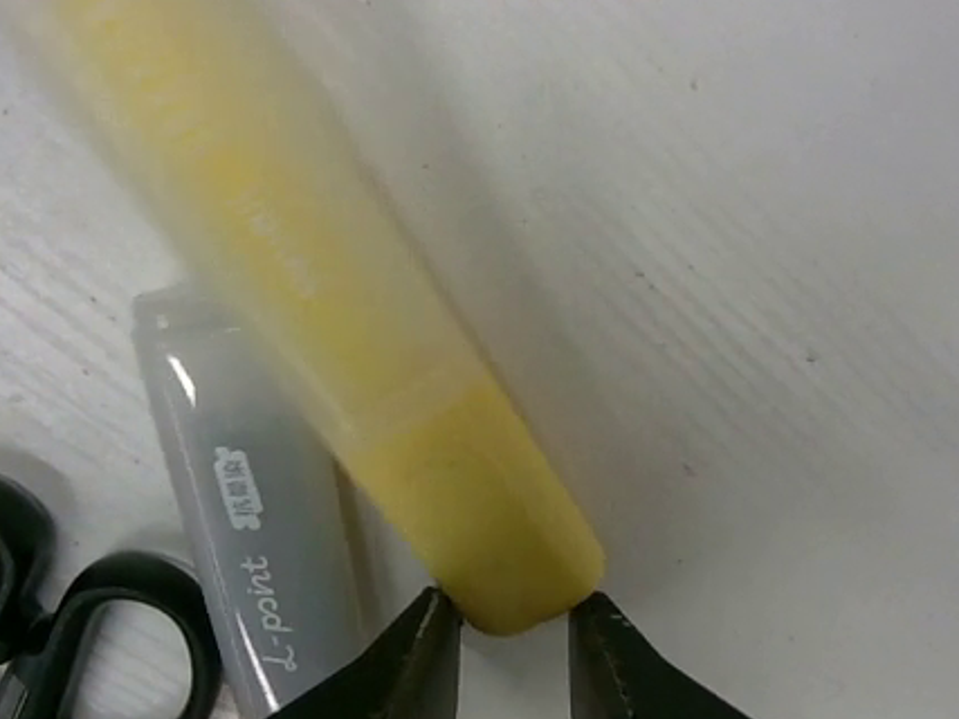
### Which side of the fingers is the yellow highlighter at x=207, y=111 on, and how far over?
left: 3.6 centimetres

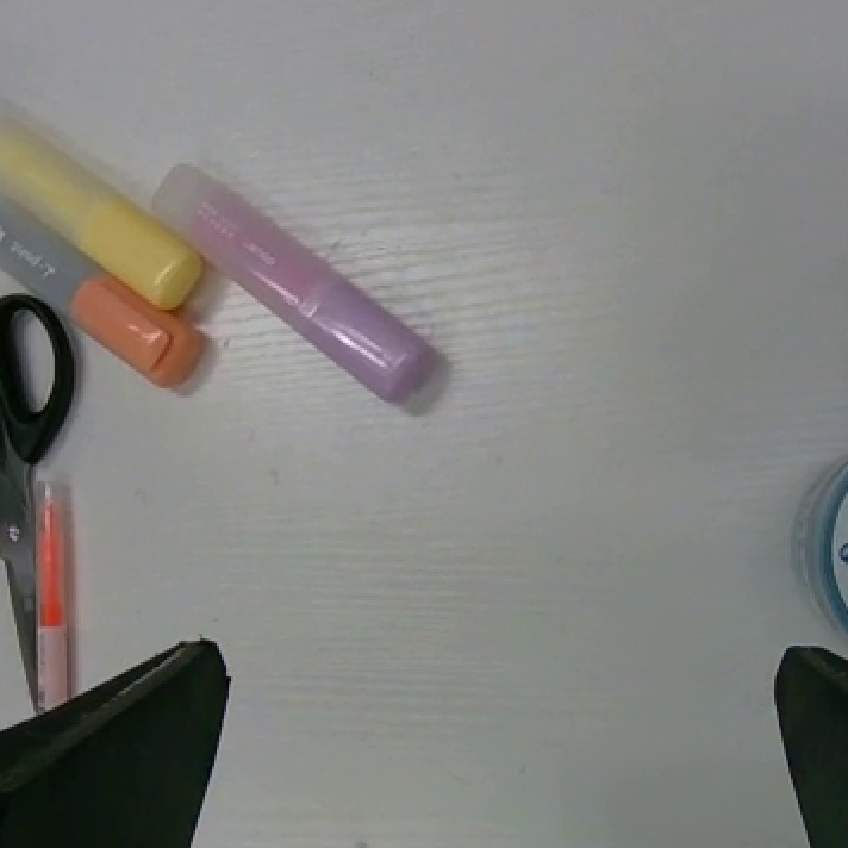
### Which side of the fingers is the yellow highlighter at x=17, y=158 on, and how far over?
left: 17.4 centimetres

